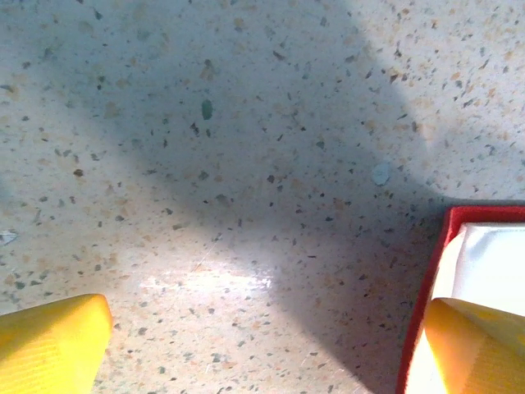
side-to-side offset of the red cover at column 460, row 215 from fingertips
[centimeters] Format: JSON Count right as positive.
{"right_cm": 7.6}

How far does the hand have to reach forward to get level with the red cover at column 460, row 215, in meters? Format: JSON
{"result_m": 0.041}

